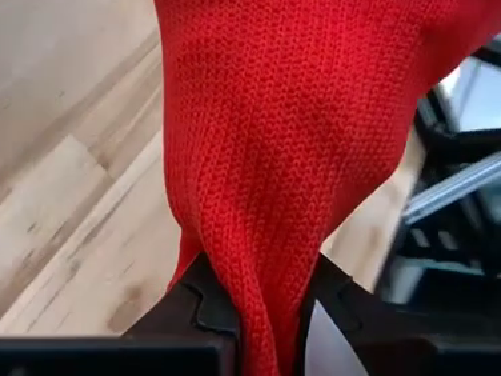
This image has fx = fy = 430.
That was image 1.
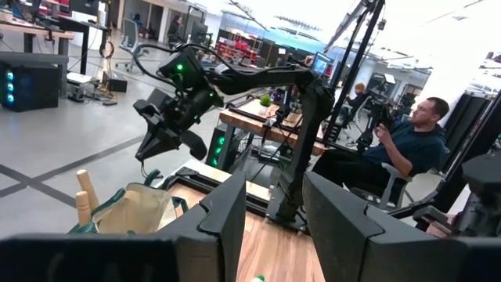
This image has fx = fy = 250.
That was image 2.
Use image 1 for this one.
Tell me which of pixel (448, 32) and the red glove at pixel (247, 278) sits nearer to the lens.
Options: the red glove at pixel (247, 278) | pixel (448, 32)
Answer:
the red glove at pixel (247, 278)
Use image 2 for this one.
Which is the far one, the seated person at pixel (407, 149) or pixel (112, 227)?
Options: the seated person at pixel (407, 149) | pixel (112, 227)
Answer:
the seated person at pixel (407, 149)
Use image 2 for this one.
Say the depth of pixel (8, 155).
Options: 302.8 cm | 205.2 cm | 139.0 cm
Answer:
205.2 cm
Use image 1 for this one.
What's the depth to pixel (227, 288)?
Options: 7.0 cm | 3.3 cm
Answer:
7.0 cm
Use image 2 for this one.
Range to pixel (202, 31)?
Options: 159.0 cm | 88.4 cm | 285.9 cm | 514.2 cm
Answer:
514.2 cm
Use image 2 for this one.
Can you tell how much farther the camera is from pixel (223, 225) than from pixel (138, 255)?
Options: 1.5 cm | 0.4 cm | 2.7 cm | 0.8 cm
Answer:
2.7 cm
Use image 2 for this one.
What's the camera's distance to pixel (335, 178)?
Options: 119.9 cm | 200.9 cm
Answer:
200.9 cm
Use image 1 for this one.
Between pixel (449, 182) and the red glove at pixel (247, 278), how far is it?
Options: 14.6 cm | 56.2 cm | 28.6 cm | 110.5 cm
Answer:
56.2 cm
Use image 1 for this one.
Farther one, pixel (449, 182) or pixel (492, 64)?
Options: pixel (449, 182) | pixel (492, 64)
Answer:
pixel (449, 182)
